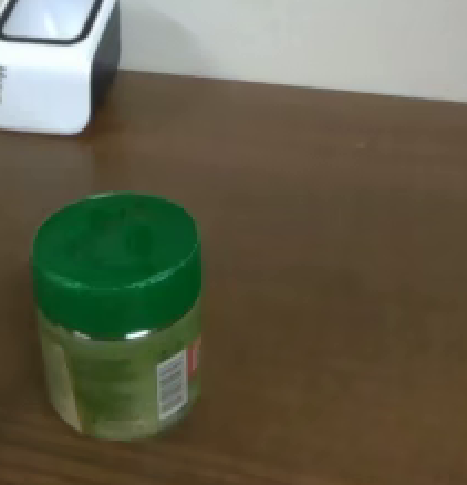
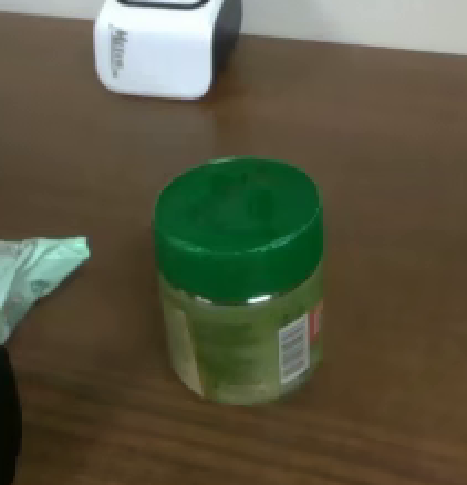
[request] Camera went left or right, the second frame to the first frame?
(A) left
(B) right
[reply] (B)
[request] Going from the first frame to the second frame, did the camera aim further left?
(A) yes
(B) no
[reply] (A)
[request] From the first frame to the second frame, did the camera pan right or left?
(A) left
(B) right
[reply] (A)
